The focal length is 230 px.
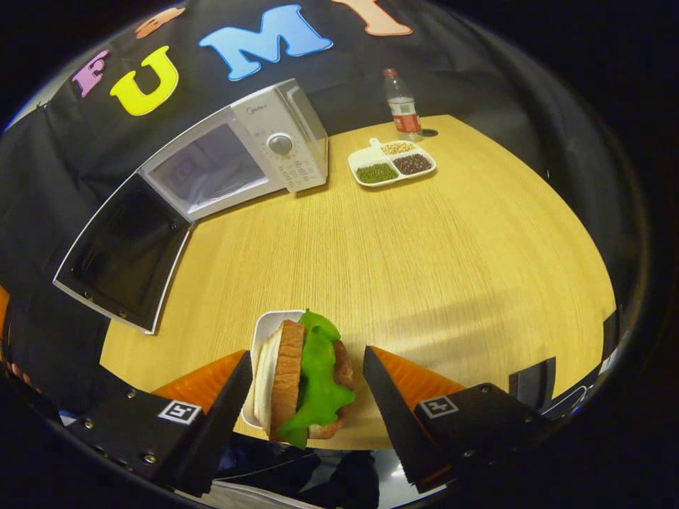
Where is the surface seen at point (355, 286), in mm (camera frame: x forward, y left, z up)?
(280, -20, -45)

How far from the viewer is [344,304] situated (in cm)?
26.9

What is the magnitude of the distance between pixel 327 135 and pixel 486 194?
1.592 ft

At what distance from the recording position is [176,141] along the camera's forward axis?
0.30 metres

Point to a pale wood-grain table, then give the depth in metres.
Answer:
[385,240], 0.311 metres

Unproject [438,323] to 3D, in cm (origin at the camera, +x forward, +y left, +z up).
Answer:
(22.1, -11.1, -8.3)

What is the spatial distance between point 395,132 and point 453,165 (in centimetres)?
23.6

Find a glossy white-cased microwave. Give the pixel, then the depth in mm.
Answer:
(265, 141), 327 mm

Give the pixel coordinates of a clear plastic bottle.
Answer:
(401,102)

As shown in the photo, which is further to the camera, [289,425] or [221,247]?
[221,247]

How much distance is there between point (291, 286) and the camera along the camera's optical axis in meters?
0.31

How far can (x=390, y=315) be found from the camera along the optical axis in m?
0.24

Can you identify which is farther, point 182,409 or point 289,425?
point 289,425

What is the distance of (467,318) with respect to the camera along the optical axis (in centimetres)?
21.3

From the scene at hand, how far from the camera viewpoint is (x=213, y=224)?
1.588ft

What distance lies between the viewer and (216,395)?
0.07m

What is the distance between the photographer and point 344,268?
0.30 m

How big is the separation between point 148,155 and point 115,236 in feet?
1.81

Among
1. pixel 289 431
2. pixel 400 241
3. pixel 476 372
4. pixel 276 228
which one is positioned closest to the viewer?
pixel 289 431

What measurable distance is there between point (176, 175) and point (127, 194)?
0.15 metres
